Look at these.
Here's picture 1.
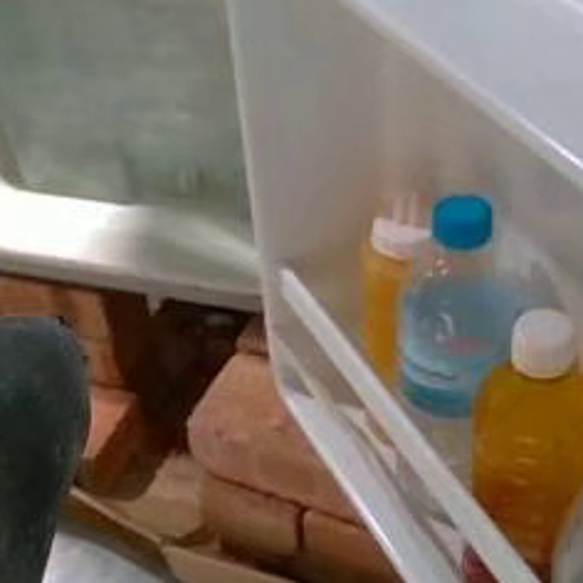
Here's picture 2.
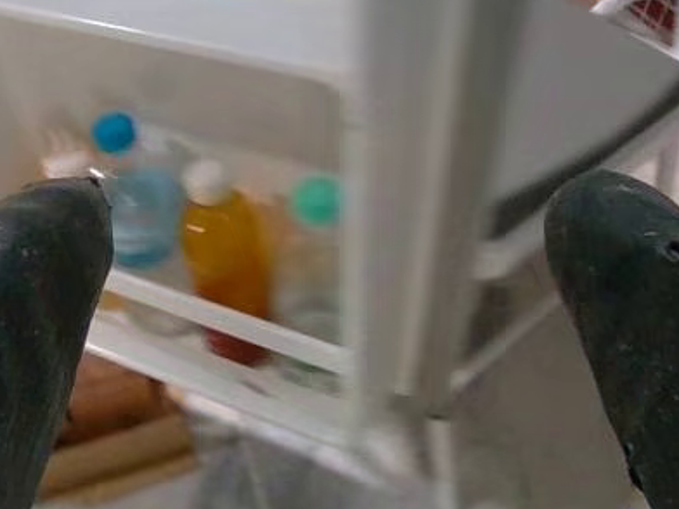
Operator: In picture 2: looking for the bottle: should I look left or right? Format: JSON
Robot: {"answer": "left"}
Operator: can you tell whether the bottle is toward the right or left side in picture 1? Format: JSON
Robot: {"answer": "right"}
